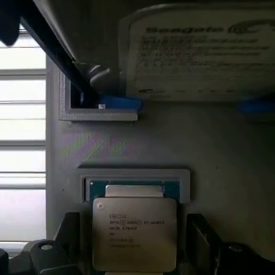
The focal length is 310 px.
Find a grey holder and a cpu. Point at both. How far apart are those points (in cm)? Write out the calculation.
Grey holder: pixel (184, 178), depth ≈ 15.3 cm
Cpu: pixel (135, 233), depth ≈ 15.1 cm
Gap across the image ≈ 3.6 cm
Depth gap = 15.3 - 15.1 = 0.2 cm
Total distance = √(gap across the image² + depth gap²) = √(3.6² + 0.2²) = 3.6 cm
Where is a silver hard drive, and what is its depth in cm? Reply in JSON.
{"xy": [235, 50], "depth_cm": 6.4}
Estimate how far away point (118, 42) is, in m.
0.06
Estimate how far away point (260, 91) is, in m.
0.12
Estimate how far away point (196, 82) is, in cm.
10.0
